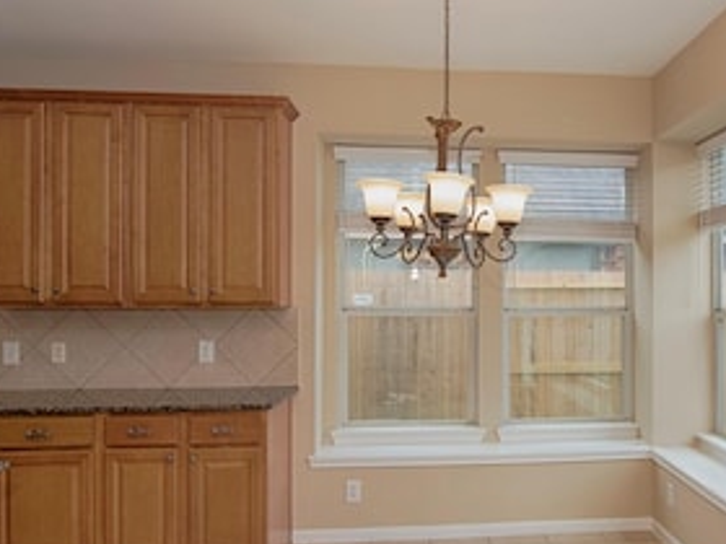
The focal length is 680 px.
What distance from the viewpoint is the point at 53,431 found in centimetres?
365

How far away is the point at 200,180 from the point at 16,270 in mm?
1034

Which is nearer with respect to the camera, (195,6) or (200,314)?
(195,6)

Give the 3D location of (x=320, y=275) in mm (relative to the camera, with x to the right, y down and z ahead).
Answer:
(-214, 32, 4217)

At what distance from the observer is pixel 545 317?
169 inches

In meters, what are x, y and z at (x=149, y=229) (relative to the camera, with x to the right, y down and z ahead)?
(-1.07, -0.21, 3.86)

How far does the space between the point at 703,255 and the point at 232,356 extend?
291 centimetres

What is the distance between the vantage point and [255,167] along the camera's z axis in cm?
382

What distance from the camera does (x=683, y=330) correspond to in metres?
3.94

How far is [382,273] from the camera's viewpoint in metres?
4.37

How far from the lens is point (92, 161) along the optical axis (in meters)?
3.88

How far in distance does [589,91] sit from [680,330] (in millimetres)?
1566

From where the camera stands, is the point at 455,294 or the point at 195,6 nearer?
the point at 195,6

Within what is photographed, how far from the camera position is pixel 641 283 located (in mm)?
4130

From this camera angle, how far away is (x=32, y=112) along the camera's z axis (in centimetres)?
391

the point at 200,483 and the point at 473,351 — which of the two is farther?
the point at 473,351

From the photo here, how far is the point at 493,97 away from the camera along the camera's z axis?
4065mm

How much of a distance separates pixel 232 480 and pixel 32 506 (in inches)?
37.3

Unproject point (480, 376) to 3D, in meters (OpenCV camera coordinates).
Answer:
(0.77, 0.67, 4.24)

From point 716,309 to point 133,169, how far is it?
3.41 m

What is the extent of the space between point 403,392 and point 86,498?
1.80 metres
